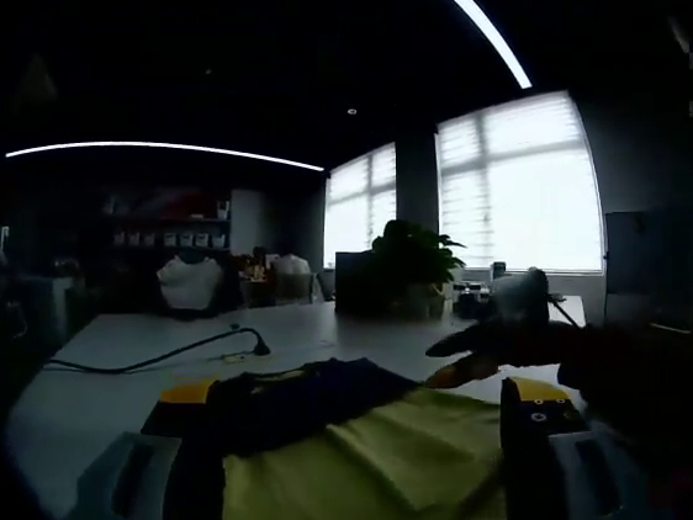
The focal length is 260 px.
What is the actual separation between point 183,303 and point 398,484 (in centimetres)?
106.5

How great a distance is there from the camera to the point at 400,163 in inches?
125.57

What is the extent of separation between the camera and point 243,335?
0.661 m

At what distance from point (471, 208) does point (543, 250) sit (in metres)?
0.881

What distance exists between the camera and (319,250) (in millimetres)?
4690

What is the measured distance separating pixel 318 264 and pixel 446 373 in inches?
176.92

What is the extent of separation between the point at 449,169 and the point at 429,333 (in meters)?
2.475

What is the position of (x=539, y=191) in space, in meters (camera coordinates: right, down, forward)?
(1.760, -0.654, 1.841)

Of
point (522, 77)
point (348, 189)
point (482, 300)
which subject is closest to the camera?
point (482, 300)

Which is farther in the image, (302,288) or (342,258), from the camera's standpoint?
(302,288)

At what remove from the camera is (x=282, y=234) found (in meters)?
5.576

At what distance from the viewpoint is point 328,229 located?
4528 millimetres

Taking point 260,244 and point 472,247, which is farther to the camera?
point 260,244

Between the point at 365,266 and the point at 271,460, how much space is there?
0.917 metres

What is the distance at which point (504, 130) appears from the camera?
6.733 feet

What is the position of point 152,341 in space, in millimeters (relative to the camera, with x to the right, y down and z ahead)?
(-508, 204, 505)

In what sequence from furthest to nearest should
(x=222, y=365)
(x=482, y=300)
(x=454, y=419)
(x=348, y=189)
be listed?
(x=348, y=189), (x=482, y=300), (x=222, y=365), (x=454, y=419)

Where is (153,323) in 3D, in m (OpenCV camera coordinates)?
(-0.660, 0.205, 0.679)

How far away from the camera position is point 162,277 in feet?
2.969

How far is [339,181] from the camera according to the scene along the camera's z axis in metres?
4.365

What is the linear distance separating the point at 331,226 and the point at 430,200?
2.084 meters

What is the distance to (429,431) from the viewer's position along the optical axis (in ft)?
0.788

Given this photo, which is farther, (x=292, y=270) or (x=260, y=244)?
(x=260, y=244)
